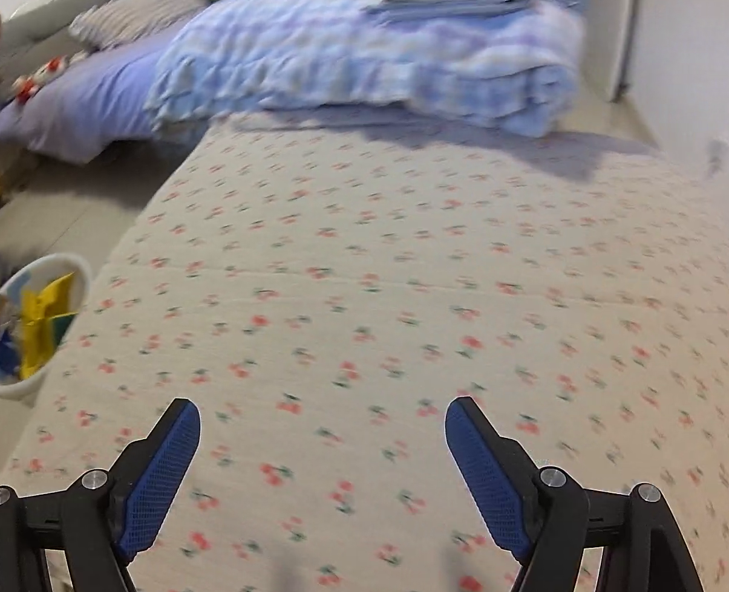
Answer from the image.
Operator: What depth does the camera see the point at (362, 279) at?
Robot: Estimated at 28.8 cm.
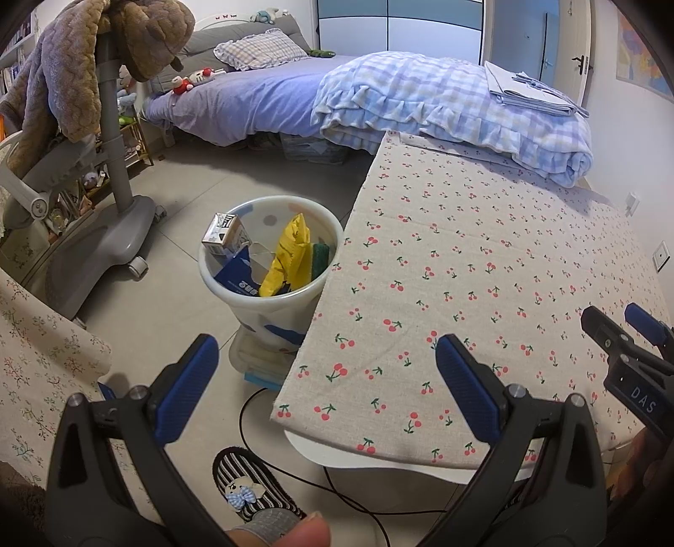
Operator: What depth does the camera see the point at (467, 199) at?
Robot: Estimated at 35.6 cm.
